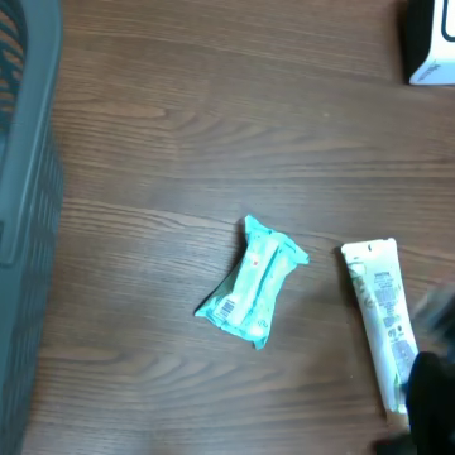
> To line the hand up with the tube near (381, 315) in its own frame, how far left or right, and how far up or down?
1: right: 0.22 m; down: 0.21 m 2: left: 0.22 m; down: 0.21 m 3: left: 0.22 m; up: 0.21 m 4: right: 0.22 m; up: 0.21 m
1: right: 0.22 m; down: 0.21 m
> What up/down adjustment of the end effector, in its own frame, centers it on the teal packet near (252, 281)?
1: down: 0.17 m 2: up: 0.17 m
1: down: 0.17 m
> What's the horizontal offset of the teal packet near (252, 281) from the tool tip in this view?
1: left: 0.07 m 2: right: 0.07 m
2: right: 0.07 m
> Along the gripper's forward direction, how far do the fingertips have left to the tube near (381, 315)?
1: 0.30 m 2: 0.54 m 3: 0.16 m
1: 0.30 m
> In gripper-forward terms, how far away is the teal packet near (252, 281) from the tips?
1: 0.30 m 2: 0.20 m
1: 0.30 m
